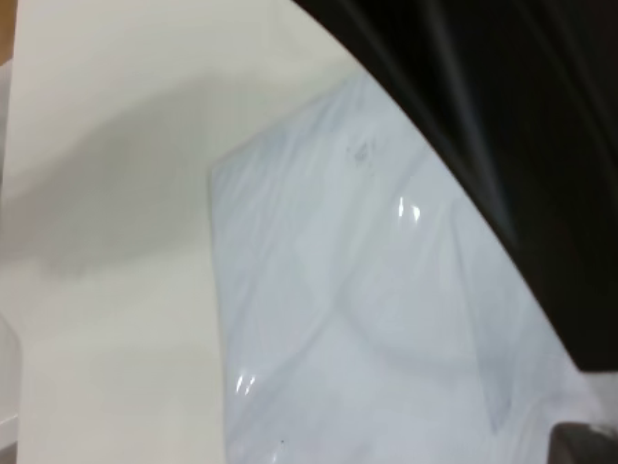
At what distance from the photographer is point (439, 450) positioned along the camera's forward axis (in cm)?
26.5

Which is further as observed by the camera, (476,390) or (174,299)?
(174,299)

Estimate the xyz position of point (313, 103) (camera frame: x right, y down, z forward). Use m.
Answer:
(0.002, -0.059, 0.388)

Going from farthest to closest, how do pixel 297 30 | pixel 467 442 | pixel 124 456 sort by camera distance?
pixel 297 30
pixel 124 456
pixel 467 442

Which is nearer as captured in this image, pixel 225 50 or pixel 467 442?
pixel 467 442

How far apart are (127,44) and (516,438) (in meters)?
0.355

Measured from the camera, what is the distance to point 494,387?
265 millimetres

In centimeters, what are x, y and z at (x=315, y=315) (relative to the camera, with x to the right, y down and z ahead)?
(0.3, 3.2, 32.1)

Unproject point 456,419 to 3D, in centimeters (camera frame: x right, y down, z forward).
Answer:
(4.7, 6.0, 26.7)

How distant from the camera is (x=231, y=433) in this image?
313 millimetres

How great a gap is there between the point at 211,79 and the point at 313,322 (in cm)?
17.6

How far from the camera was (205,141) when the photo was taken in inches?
16.38

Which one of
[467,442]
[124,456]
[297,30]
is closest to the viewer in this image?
[467,442]

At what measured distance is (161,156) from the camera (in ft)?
1.410

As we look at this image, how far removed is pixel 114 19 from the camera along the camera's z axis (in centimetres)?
53.2

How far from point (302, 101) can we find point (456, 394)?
0.174 m

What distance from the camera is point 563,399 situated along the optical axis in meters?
0.250

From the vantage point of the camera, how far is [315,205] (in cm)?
35.2

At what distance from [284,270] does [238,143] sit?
86 mm

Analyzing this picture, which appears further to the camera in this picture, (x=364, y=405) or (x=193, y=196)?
(x=193, y=196)

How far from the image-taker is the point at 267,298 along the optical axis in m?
0.339

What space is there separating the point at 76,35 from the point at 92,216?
170 mm

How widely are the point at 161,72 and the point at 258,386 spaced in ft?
0.729
